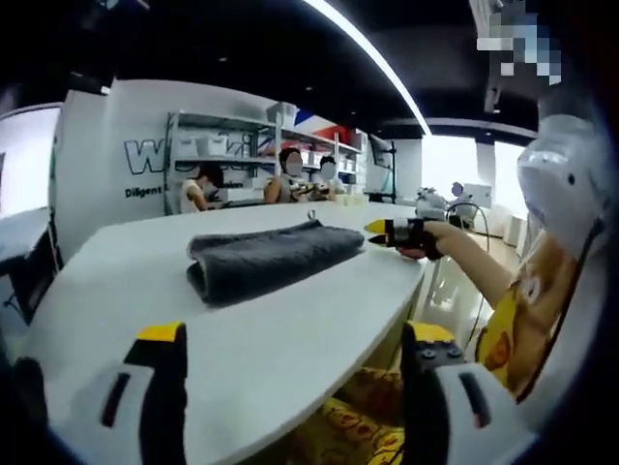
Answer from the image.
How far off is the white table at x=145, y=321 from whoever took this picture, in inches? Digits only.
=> 7.0
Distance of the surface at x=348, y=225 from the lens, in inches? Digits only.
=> 31.4
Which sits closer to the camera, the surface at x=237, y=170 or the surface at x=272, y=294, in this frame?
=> surface at x=272, y=294
